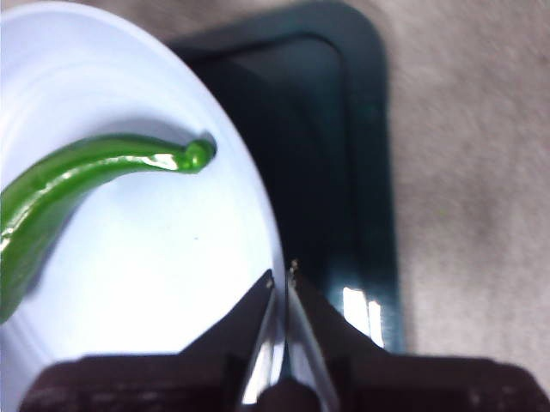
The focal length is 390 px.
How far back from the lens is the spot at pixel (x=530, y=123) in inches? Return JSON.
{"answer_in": 4.5}
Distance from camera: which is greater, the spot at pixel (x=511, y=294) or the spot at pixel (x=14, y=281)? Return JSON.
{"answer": "spot at pixel (x=14, y=281)"}
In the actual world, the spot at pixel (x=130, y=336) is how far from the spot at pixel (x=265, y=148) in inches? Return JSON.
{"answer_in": 4.4}
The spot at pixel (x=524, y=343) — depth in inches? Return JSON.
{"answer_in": 4.8}
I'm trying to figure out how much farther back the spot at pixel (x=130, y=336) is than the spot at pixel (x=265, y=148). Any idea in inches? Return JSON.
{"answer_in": 1.5}
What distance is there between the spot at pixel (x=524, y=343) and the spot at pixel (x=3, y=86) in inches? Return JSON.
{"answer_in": 8.7}
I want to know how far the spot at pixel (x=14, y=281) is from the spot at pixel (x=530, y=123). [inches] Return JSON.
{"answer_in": 8.2}
